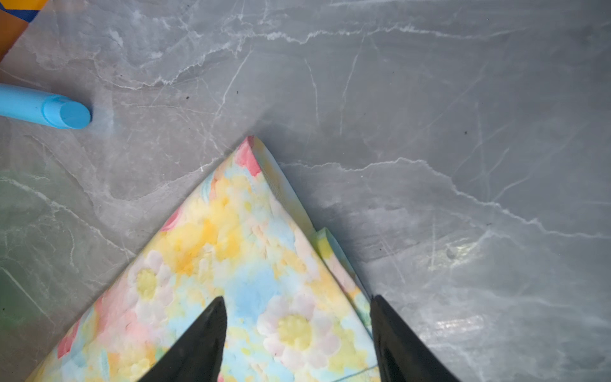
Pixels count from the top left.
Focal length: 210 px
fingertip-to-cloth near [232, 247] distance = 0.076 meters
the light-blue tube offset from gripper (L/R) = Left 0.223 meters
the light-blue tube offset from the jaw tips along pointing direction = 0.149 meters
Wrist camera up/down from the gripper axis toward the light-blue tube = Up
